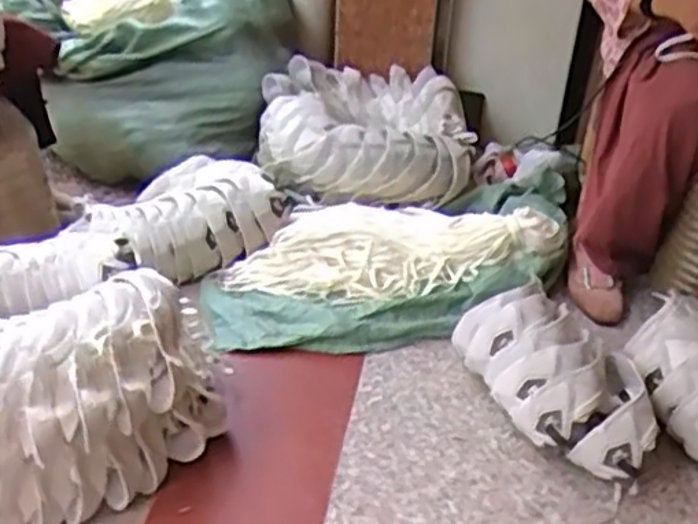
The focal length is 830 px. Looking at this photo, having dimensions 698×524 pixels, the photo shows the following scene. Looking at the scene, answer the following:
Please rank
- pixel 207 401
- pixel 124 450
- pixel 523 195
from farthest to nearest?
pixel 523 195 > pixel 207 401 > pixel 124 450

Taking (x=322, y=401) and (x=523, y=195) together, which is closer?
(x=322, y=401)

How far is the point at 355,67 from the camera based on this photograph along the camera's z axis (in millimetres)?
1634

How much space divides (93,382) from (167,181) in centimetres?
63.9

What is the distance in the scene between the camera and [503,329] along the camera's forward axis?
3.839 ft

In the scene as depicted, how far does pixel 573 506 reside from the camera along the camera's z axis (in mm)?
1083

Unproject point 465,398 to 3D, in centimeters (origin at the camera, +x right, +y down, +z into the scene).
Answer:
(17.4, 20.4, 123.7)

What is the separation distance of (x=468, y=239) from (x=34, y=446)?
2.510ft

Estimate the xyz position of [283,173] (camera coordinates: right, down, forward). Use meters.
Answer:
(-0.124, -0.166, 1.578)

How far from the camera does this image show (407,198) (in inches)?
59.50

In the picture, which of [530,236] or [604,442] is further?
[530,236]

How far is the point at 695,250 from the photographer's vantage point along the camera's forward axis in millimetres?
1314

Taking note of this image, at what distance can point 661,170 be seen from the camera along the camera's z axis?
4.044 ft

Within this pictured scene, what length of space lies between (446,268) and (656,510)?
523mm

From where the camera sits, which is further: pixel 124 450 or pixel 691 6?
pixel 691 6

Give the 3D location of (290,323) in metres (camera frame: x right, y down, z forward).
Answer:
(-0.094, 0.098, 1.339)

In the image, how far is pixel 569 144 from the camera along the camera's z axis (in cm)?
172.0

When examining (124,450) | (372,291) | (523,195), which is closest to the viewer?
(124,450)

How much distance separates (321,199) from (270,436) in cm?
50.3

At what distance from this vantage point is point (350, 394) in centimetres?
123.9

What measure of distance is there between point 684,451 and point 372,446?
0.433 metres

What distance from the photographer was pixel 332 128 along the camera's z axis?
153.7 centimetres
